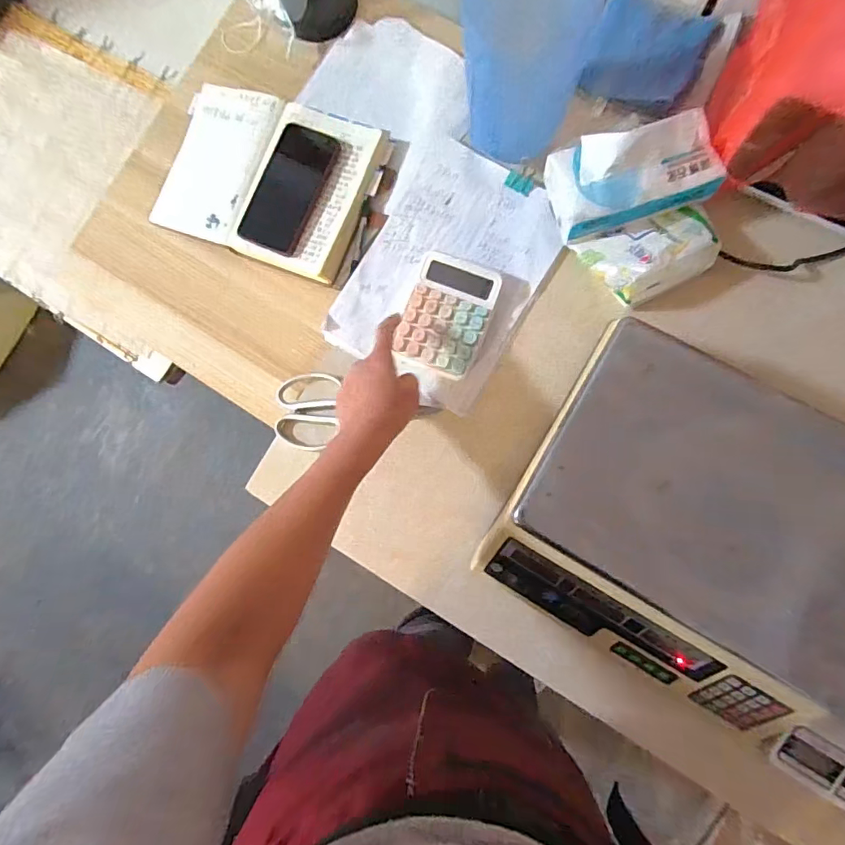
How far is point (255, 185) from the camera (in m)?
0.626
